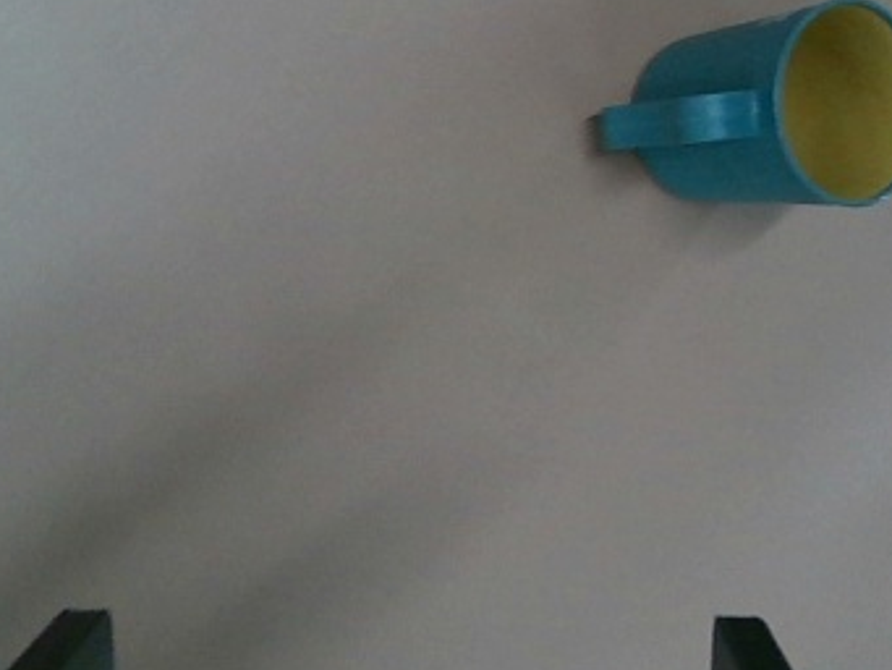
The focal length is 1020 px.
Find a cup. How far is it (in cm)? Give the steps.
Position in the image: (833, 129)
Edges: (762, 19), (762, 200)
Span in the image = 200 - 19 = 181 px
Physical span ≈ 6.9 cm
Distance = focal length · physical span / span in the image = 1020 · 6.9 / 181 = 38.9 cm
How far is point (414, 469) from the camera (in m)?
0.41
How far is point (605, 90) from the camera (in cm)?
44.4
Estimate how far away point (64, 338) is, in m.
0.34
